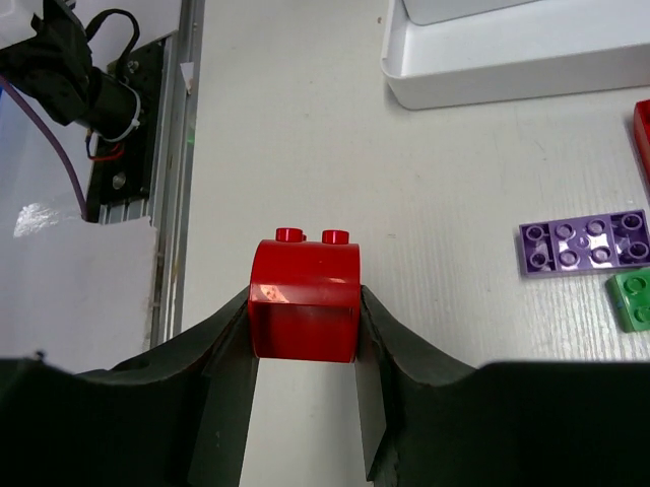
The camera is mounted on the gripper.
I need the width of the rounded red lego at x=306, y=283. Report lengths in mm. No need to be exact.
32 millimetres
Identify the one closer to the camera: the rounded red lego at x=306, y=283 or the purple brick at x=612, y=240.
the rounded red lego
